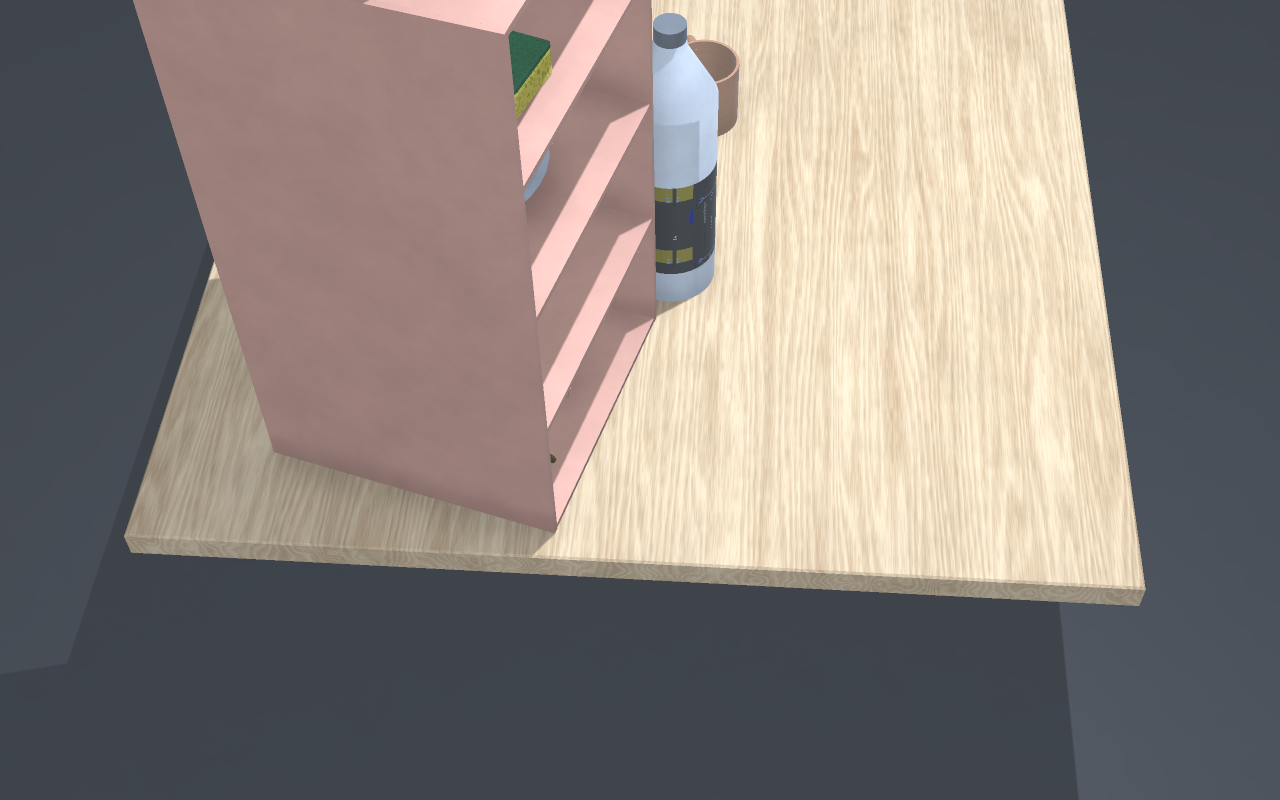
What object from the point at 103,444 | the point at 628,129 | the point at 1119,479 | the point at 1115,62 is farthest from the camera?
the point at 1115,62

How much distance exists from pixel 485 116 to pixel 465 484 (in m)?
0.451

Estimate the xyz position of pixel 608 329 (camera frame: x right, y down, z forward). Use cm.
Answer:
(-3.1, -6.9, 163.1)

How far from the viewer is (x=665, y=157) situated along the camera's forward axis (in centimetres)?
151.0

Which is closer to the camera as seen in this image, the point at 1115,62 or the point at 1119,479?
the point at 1119,479

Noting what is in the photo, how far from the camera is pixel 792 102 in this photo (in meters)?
1.847

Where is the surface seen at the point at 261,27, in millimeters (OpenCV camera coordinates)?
(-257, -253, 1124)

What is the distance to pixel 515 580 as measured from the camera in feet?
7.348

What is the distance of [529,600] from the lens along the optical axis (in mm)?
2219

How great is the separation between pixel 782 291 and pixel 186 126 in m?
0.655

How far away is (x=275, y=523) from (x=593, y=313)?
0.347m

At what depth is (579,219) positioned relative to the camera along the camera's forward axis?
1.337 m

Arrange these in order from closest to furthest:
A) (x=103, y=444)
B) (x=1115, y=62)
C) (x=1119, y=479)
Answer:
(x=1119, y=479)
(x=103, y=444)
(x=1115, y=62)

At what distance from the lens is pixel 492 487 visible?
1.463 meters

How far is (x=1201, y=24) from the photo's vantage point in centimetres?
295.7

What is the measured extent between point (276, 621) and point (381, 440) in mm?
822

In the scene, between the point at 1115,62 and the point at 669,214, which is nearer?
the point at 669,214

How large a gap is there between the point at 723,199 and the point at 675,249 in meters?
0.172

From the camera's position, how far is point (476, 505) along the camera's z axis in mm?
1495

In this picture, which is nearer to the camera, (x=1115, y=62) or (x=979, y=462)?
(x=979, y=462)

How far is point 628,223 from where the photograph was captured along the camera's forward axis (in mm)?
1528

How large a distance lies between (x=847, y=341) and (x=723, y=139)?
12.43 inches

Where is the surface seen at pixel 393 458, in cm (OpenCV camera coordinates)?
(-22.1, 5.2, 148.4)
